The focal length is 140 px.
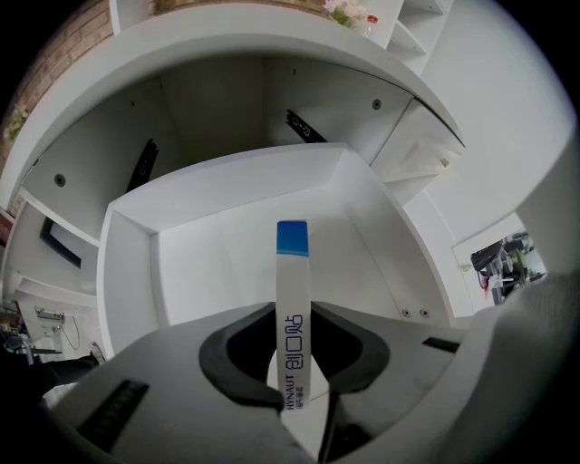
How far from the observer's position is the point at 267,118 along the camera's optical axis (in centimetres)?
44.7

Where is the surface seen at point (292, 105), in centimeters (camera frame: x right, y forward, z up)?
(0.8, 29.0, 33.9)

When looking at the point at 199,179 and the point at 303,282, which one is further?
the point at 199,179

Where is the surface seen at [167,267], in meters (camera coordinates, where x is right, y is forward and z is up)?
(-0.165, 0.144, -0.050)

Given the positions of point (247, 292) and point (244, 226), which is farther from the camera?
point (244, 226)

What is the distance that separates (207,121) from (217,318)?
0.663m

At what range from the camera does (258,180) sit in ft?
0.564

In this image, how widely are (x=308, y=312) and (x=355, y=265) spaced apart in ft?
0.423

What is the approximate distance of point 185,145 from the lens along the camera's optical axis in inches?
17.03

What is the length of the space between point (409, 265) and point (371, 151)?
0.548 ft

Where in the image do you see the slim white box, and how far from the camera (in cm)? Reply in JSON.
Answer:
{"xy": [293, 272], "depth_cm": 8.9}

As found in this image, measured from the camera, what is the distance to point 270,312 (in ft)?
0.263

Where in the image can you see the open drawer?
(127, 281)

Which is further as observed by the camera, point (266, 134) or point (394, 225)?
point (266, 134)

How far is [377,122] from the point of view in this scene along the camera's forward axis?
0.137m

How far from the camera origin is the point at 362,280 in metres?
0.173

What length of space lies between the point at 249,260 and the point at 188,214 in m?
0.110

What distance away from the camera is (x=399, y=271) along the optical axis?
148mm

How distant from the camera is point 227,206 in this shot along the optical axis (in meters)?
0.187
